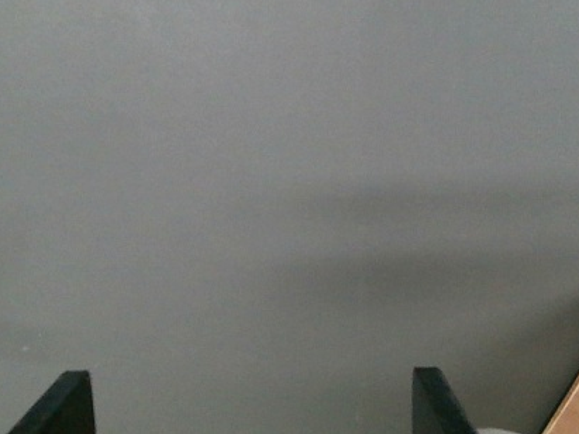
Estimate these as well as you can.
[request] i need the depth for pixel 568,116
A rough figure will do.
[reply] Its depth is about 0.55 meters.
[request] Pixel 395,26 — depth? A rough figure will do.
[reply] Depth: 0.52 meters.
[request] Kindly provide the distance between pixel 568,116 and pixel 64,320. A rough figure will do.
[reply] I'd say 0.58 meters.
